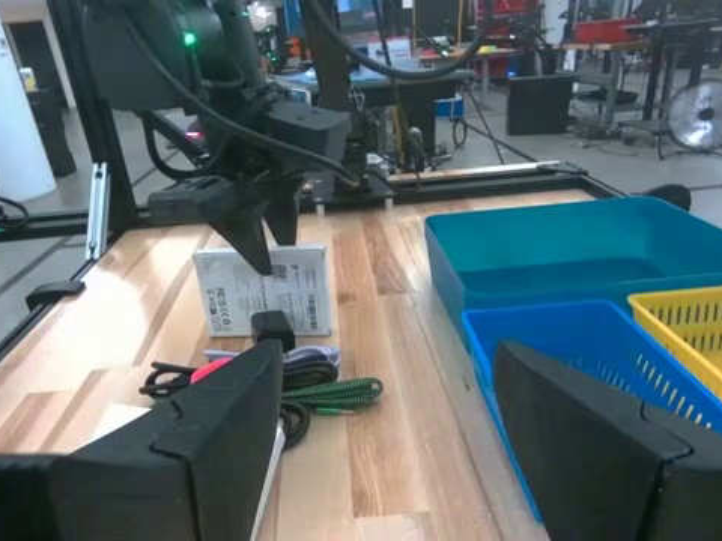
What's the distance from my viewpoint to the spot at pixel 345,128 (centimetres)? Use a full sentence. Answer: The spot at pixel 345,128 appears at a camera distance of 36 cm.
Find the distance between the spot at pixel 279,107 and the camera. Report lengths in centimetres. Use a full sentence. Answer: The spot at pixel 279,107 appears at a camera distance of 36 cm.
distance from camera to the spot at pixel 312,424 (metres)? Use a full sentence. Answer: Looking through the camera, the spot at pixel 312,424 is about 0.35 m away.
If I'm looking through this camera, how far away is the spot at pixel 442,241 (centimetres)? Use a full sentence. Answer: The estimated depth of the spot at pixel 442,241 from the camera is 54 cm.
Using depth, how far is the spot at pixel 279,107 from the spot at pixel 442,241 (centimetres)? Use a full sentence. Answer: The spot at pixel 442,241 lies at a distance from the spot at pixel 279,107 of about 25 cm.
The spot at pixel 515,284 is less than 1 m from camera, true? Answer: yes
